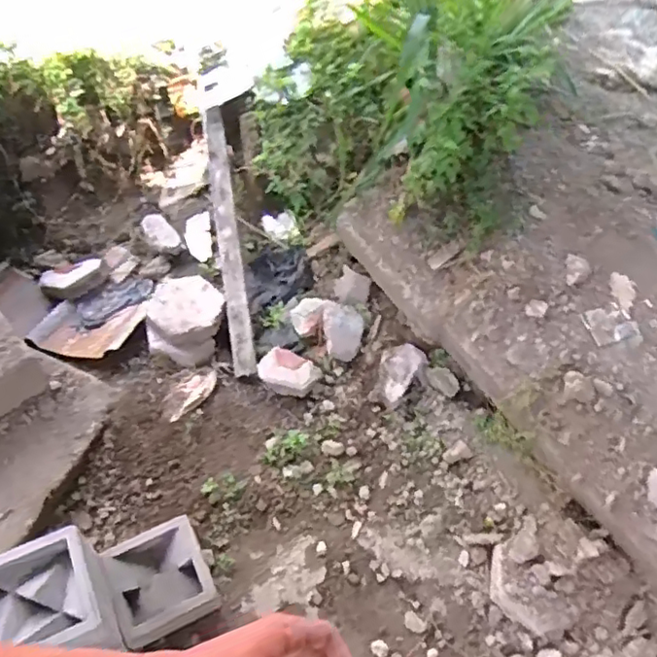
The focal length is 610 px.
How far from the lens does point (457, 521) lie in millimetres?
1471

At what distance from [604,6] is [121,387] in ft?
6.227

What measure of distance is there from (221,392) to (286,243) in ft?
1.642

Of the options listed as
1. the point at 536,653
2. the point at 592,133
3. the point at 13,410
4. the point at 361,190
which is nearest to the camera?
the point at 536,653

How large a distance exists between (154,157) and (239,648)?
178.2cm

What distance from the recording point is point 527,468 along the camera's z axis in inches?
58.12

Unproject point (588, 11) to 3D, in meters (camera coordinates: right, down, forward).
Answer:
(0.836, -1.021, 1.973)

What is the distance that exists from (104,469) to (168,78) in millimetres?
1188

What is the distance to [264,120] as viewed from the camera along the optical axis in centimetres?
174.9

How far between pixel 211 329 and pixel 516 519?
0.907m

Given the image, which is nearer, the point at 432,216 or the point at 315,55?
the point at 432,216

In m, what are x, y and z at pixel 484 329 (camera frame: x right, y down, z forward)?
(0.368, 0.003, 1.449)

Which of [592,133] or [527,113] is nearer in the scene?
[527,113]

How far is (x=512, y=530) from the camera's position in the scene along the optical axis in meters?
1.423

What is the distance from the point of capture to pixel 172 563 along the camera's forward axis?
133.6cm

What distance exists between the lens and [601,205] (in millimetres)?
1549

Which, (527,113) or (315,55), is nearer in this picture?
(527,113)

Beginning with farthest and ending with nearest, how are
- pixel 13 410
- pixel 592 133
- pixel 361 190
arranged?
pixel 592 133 > pixel 361 190 > pixel 13 410

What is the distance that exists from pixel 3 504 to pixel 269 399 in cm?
65.8

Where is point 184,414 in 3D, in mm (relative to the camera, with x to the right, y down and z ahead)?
(-371, 221, 1576)

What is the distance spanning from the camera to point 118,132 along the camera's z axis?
191.9 centimetres

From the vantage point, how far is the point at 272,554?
1.443 m

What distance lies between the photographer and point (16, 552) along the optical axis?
113.6 cm
